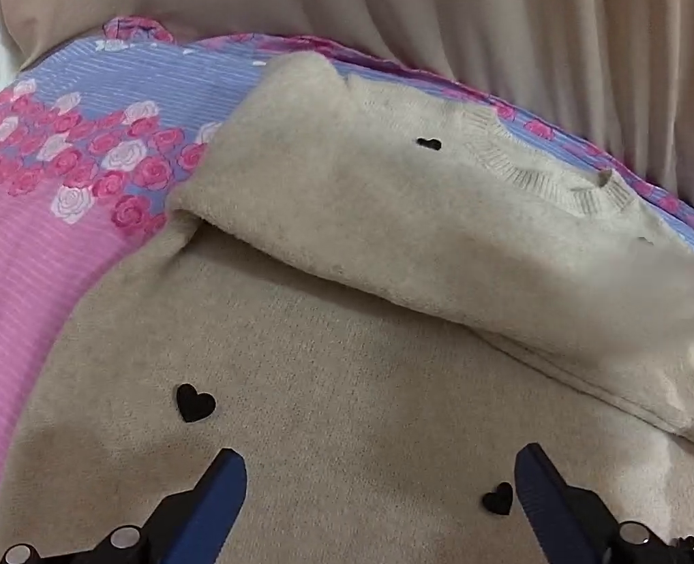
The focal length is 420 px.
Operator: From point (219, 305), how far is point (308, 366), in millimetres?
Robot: about 58 mm
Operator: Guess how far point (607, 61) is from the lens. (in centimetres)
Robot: about 31 cm
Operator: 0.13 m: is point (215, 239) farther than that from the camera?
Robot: yes
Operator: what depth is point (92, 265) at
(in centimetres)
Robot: about 23 cm
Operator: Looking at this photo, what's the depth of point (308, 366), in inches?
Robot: about 8 in
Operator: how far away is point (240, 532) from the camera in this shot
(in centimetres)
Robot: about 16 cm
